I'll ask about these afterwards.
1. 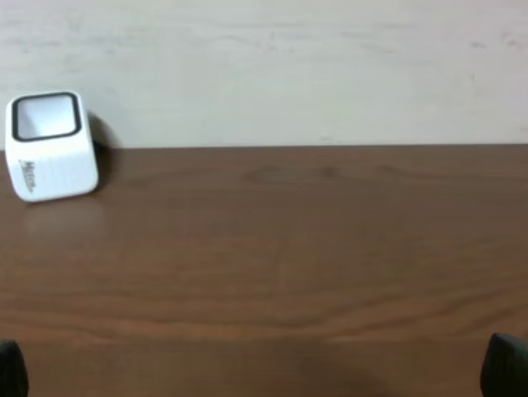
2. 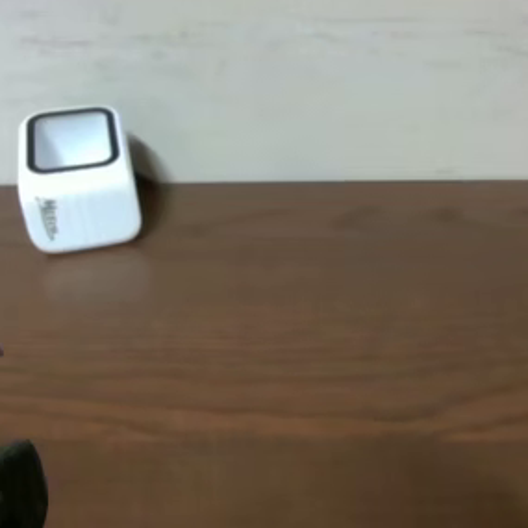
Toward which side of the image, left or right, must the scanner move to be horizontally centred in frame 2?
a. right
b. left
a
